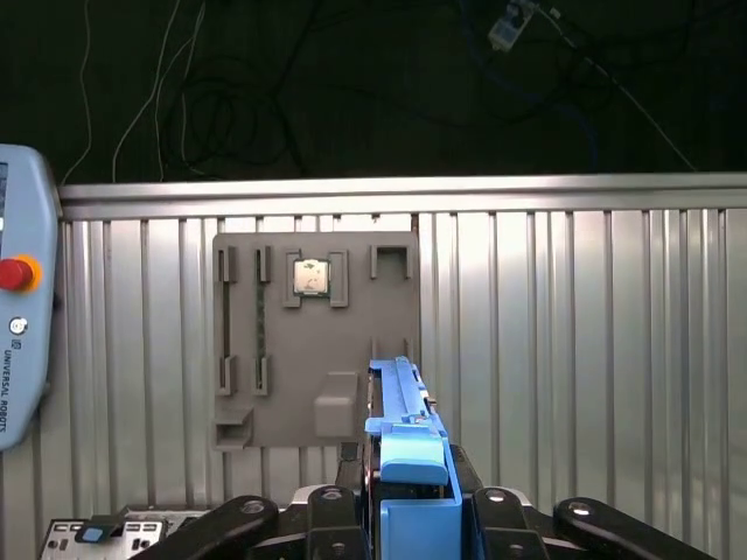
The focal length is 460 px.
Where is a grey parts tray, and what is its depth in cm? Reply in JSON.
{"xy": [312, 303], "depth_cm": 46.5}
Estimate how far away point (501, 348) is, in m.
0.477
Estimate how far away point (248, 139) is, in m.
1.311
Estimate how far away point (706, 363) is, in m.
0.478
